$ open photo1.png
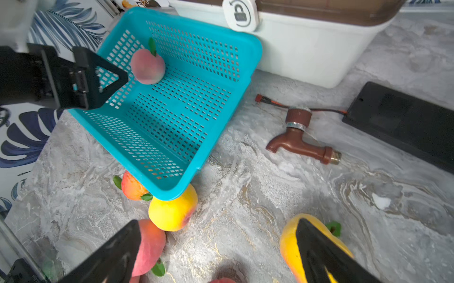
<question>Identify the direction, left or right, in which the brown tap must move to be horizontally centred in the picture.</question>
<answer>left</answer>
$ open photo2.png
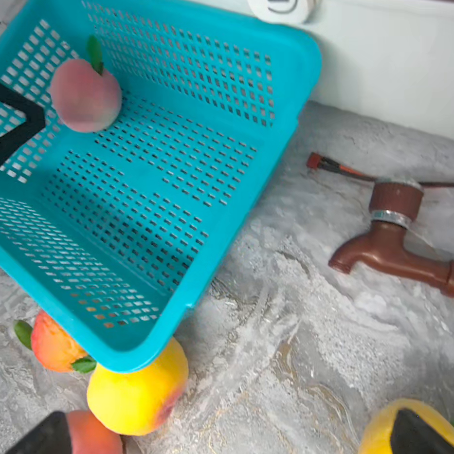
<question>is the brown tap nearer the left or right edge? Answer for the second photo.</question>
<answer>right</answer>
